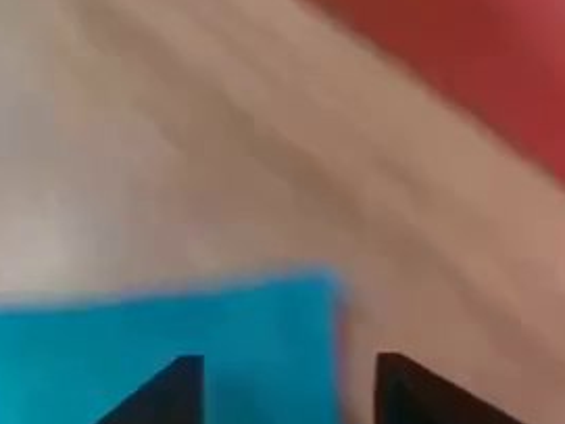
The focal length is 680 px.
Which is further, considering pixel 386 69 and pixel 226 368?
pixel 386 69

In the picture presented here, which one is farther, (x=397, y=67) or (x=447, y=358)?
(x=397, y=67)

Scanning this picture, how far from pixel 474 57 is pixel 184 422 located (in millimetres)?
92

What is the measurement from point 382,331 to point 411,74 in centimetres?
5.1

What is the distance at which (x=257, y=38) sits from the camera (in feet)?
0.467

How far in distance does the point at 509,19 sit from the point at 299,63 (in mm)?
42

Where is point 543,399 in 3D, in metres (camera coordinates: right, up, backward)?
(0.043, -0.031, -0.113)

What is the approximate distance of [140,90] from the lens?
140 millimetres

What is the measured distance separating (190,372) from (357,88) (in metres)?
0.068

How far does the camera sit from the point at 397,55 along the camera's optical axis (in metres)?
0.138

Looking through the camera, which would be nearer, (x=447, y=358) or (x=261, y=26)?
(x=447, y=358)

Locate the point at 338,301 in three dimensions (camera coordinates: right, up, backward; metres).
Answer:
(0.010, -0.016, -0.121)

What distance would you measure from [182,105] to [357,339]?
0.059 m

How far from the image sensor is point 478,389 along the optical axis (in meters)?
0.114

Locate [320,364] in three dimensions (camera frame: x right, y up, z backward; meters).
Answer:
(0.006, -0.027, -0.116)

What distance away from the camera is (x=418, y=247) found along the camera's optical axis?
0.124 m

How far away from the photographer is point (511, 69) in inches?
5.29

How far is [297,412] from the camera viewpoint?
11.4cm

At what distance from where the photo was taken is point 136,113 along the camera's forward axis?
139 millimetres

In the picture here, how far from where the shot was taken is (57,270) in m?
0.128
